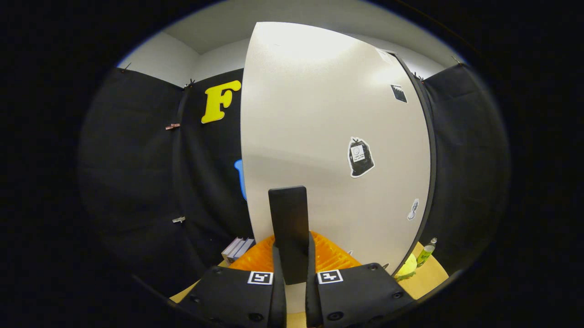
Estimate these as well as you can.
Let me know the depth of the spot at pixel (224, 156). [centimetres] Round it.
75 centimetres.
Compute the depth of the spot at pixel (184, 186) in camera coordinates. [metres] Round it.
0.73 metres.
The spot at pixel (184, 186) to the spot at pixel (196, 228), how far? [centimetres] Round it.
32 centimetres.
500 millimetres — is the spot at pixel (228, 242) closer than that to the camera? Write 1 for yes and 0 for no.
0
